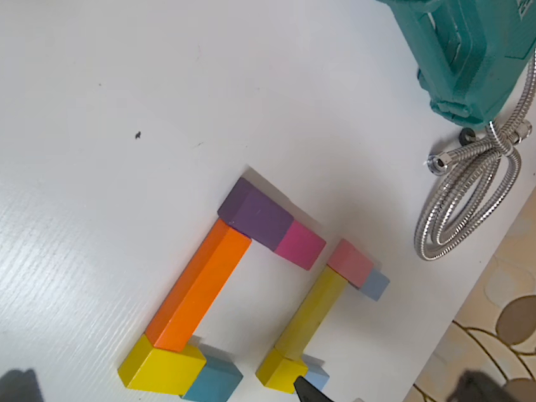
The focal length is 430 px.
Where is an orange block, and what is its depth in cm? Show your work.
Pixel: (225, 244)
Opposite edges: (159, 348), (234, 230)
Apparent size = sqrt((234 - 159)^2 + (348 - 230)^2) = 140 px
True size ≈ 8.9 cm
Distance from the camera = focal length * true size / apparent size = 430 * 8.9 / 140 = 27.3 cm
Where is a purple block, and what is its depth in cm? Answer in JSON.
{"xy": [250, 210], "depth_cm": 28.7}
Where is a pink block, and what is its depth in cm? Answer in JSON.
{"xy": [301, 244], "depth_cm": 34.0}
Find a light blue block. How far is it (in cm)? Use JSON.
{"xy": [221, 377], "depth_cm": 33.8}
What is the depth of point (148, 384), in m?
0.288
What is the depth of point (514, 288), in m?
0.796
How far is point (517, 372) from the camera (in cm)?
74.7
